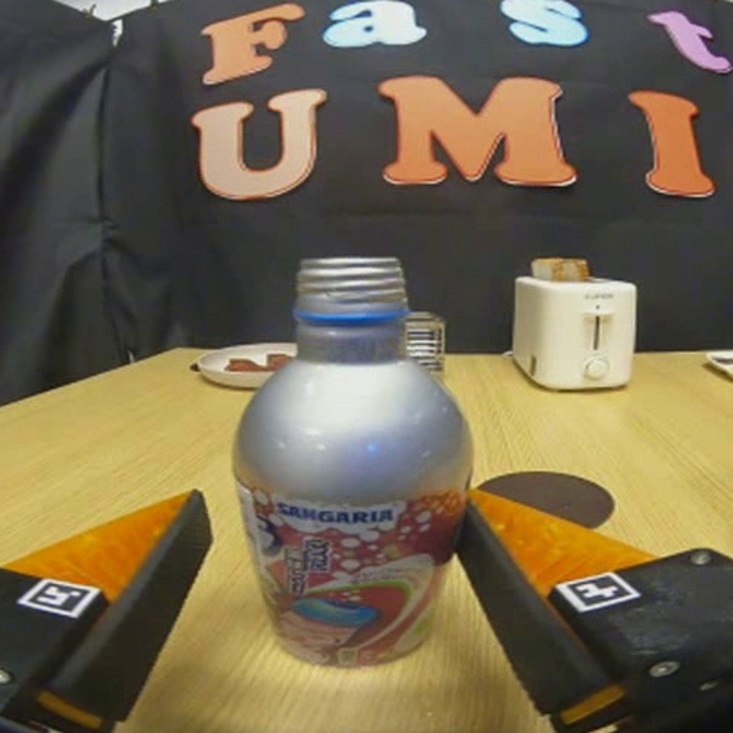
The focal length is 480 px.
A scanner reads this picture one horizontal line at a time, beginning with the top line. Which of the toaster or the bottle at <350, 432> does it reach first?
The toaster.

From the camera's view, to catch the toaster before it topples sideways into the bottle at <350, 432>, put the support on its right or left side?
Left.

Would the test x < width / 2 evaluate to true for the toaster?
No.

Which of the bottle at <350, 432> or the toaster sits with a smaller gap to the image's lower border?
The bottle.

